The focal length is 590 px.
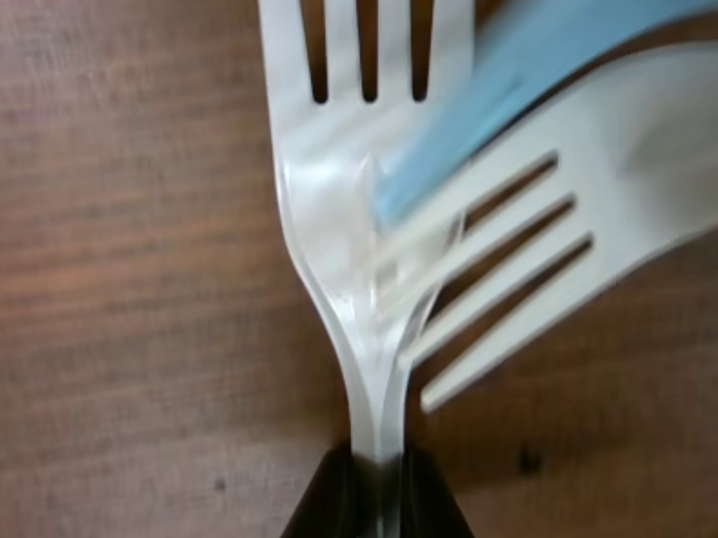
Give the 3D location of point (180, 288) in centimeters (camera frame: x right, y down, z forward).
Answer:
(-2.7, 0.3, 9.1)

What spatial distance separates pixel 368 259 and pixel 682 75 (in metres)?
0.048

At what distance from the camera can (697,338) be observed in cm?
8.8

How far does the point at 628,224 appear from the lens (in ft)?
0.269

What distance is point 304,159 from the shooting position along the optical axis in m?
0.082

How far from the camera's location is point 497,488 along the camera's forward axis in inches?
3.83

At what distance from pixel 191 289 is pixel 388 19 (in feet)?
0.159

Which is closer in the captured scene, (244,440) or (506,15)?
(506,15)

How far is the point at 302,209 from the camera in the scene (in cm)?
8.3

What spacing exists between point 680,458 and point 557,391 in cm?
2.5

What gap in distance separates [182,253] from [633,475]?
0.080 meters

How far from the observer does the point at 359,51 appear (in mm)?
77

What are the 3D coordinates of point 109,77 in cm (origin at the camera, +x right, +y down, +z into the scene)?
(-3.5, -2.7, 8.3)

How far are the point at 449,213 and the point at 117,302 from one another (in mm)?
53

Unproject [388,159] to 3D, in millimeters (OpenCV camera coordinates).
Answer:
(4, -15, 81)

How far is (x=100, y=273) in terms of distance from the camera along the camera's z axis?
91mm

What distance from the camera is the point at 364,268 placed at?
8.5 centimetres

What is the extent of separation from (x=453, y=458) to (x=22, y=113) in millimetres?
83

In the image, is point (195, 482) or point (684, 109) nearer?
point (684, 109)

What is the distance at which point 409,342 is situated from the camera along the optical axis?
0.290ft
